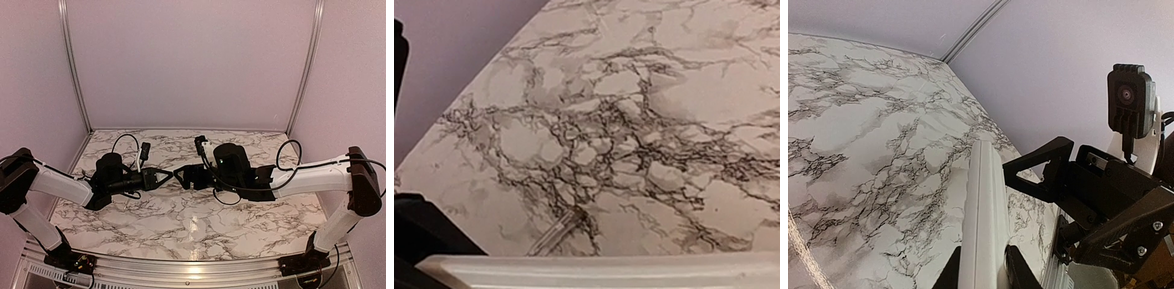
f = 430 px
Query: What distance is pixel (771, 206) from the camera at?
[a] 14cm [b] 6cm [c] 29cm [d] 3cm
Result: c
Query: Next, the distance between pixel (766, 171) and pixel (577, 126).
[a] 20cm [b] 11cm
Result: a
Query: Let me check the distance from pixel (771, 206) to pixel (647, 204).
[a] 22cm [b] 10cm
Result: b
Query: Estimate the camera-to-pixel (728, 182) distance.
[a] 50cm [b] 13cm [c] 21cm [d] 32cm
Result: d
